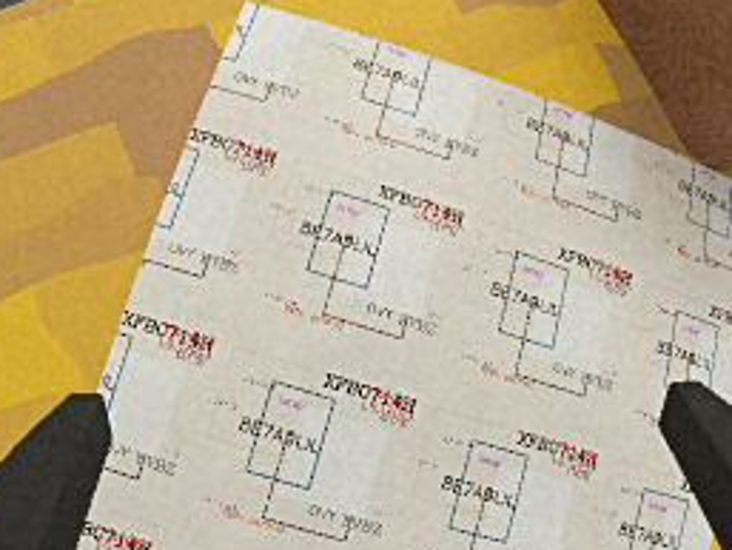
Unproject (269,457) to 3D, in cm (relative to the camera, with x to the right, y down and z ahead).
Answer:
(-2.8, 5.3, 20.8)

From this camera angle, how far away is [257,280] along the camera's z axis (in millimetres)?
221

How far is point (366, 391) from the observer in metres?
0.22

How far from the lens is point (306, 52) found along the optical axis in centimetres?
24.5

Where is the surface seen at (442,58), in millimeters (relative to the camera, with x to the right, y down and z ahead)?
(28, -78, 254)

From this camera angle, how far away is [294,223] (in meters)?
0.23

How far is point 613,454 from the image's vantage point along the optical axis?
0.23 metres

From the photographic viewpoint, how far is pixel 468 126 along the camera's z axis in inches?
9.76

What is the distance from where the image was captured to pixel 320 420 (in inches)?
8.40

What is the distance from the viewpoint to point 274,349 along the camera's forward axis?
217mm

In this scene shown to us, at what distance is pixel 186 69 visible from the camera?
0.24m
